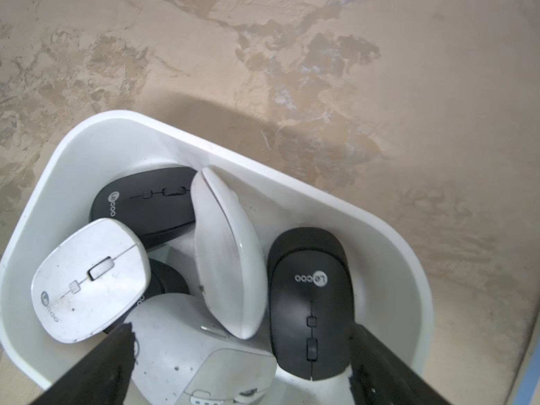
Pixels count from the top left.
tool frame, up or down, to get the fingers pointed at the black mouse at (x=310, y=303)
down

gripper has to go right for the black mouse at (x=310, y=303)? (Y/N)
Y

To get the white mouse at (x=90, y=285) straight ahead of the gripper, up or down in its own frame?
down

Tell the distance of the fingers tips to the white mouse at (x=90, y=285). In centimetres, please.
about 11.2 centimetres

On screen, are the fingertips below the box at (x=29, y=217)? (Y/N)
Y

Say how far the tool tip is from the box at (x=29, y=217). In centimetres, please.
about 17.3 centimetres

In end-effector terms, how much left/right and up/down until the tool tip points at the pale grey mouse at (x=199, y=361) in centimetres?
2.5 centimetres to the left / 5.2 centimetres down

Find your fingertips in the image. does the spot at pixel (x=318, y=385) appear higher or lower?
lower

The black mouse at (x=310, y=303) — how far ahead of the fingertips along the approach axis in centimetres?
about 5.2 centimetres

